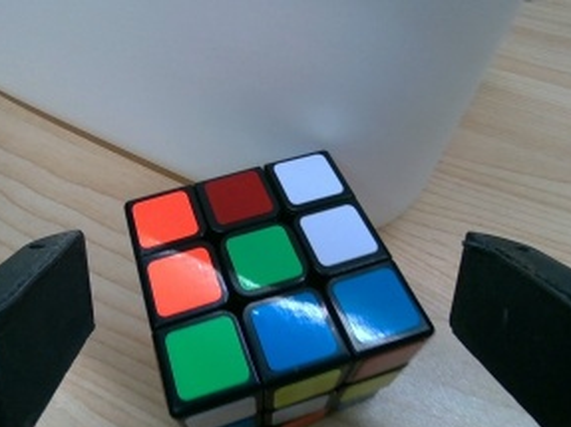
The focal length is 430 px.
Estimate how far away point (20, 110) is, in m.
0.22
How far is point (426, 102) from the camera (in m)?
0.10
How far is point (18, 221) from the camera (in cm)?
18.2
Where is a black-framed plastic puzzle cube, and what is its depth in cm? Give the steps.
Position in the image: (291, 324)
Edges: (153, 336), (399, 271)
Apparent size = sqrt((399 - 153)^2 + (336 - 271)^2) = 254 px
Real size: about 5.5 cm
Depth = focal length * real size / apparent size = 430 * 5.5 / 254 = 9.3 cm
